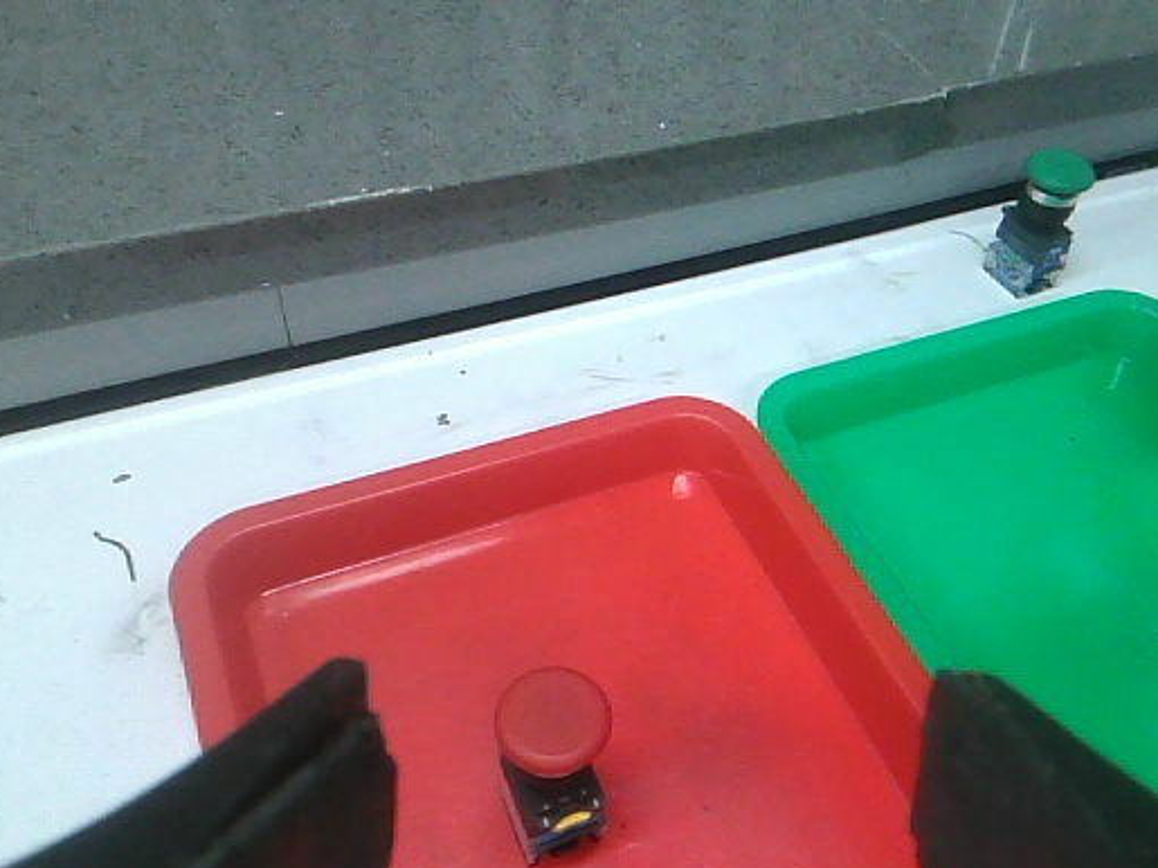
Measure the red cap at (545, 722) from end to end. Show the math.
Physical span ≈ 3.6 cm
Edges: (498, 722), (610, 722)
Span in pixels = 610 − 498 = 112 px
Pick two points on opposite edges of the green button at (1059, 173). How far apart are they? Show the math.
Physical span ≈ 3.5 cm
Edges: (1028, 173), (1093, 173)
Span in pixels = 1093 − 1028 = 65 px
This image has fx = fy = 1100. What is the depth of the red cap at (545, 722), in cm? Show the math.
Depth = focal length × physical span / span in pixels = 1100 × 3.6 / 112 = 35.4 cm
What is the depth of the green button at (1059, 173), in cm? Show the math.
Depth = focal length × physical span / span in pixels = 1100 × 3.5 / 65 = 59.2 cm
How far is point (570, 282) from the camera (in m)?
0.614
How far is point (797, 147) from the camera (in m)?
0.590
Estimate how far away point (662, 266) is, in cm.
63.7
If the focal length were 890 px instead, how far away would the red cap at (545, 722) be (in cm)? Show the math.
Depth = focal length × physical span / span in pixels = 890 × 3.6 / 112 = 28.6 cm
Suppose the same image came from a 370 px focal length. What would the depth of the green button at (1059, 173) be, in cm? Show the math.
Depth = focal length × physical span / span in pixels = 370 × 3.5 / 65 = 19.9 cm
